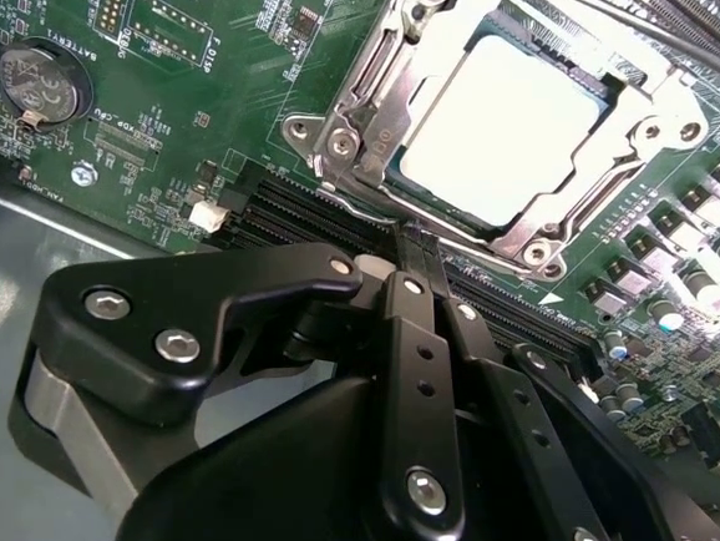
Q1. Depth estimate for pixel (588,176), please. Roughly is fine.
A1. Approx. 0.14 m

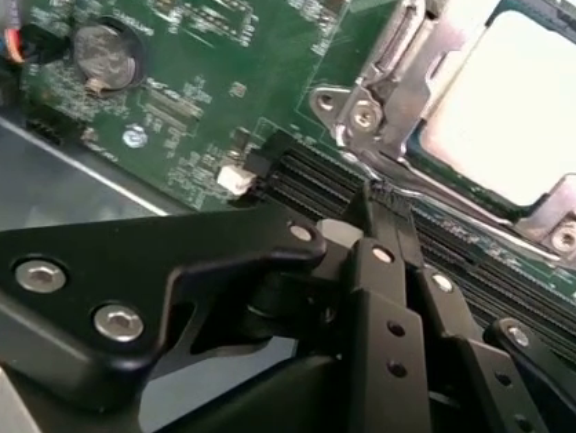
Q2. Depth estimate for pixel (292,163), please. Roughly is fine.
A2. Approx. 0.17 m

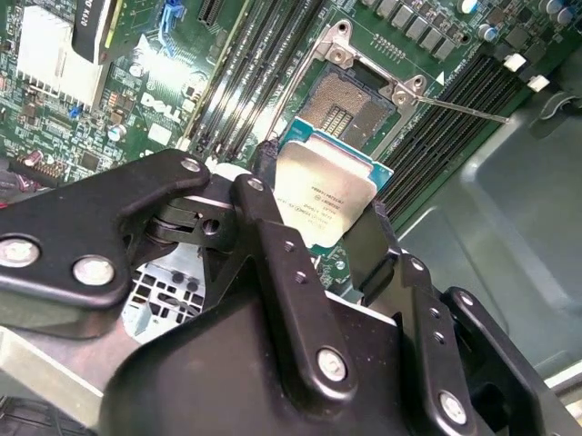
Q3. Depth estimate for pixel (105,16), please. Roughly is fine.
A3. Approx. 0.14 m

